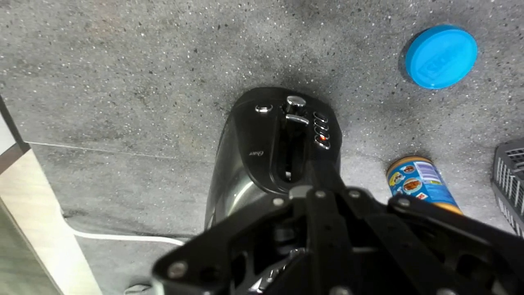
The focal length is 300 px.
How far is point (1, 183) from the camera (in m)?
1.679
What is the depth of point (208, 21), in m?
0.353
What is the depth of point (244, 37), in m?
0.362
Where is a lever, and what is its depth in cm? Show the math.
Pixel: (297, 119)
Opposite edges: (285, 116), (309, 122)
Apparent size = sqrt((309 - 285)^2 + (122 - 116)^2) = 25 px
Real size: about 2.7 cm
Distance = focal length * real size / apparent size = 300 * 2.7 / 25 = 32.4 cm
